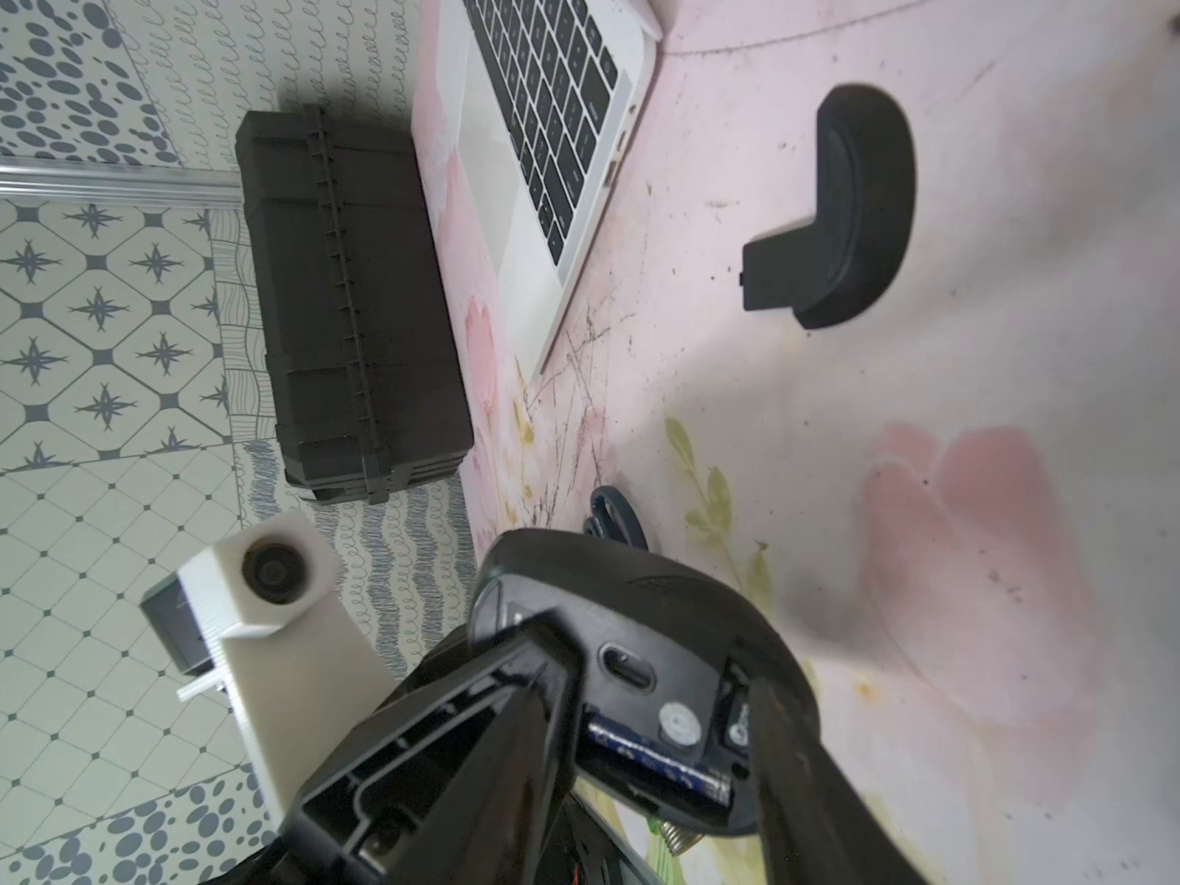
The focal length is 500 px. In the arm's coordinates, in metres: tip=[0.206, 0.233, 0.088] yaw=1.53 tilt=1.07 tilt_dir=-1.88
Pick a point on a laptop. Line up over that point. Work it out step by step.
Laptop: pixel (541, 66)
Going straight down, the gripper lands at: (753, 667)
Error right in the image ≈ -0.206 m
Error up in the image ≈ 0.184 m
Image right, in the arm's axes = (cos(yaw), sin(yaw)) = (cos(1.53), sin(1.53)) = (0.041, 0.999)
Image up, in the arm's axes = (-sin(yaw), cos(yaw)) = (-0.999, 0.041)
Move = error right · image right + error up · image up = -0.206 · (0.041, 0.999) + 0.184 · (-0.999, 0.041) = (-0.192, -0.198) m
Goal = tip + move = (0.206, 0.233) + (-0.192, -0.198) = (0.014, 0.035) m
Distance to move = √((-0.192)² + (-0.198)²) = 0.276 m
Lined up before moving (within 0.02 m)? 0.276 ≥ 0.02, so no
